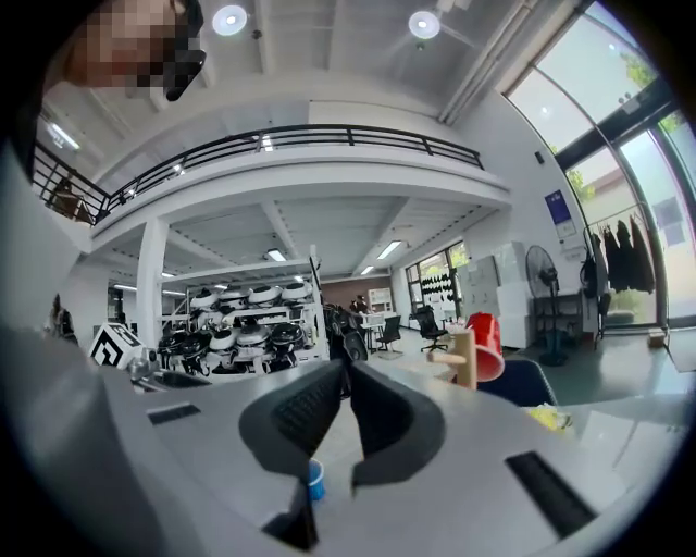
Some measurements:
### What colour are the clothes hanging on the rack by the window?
Black or very dark

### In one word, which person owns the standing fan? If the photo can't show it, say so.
Unknown

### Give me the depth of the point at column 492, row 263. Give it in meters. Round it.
2.4 m.

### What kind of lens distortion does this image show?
Strong fisheye distortion

